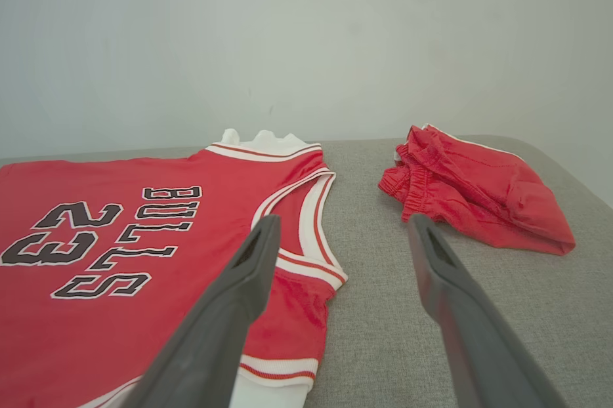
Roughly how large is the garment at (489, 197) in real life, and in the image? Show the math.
Physical size ≈ 16.2 cm
Opposite edges: (396, 165), (567, 225)
Apparent size = sqrt((567 - 396)^2 + (225 - 165)^2) = 181 px
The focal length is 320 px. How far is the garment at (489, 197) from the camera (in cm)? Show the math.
Distance from the camera = focal length * physical size / apparent size = 320 * 16.2 / 181 = 28.6 cm
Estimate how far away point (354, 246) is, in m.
0.276
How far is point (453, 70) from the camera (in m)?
0.578
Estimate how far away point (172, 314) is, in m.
0.220
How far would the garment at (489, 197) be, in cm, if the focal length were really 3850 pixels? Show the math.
Distance from the camera = focal length * physical size / apparent size = 3850 * 16.2 / 181 = 344.6 cm
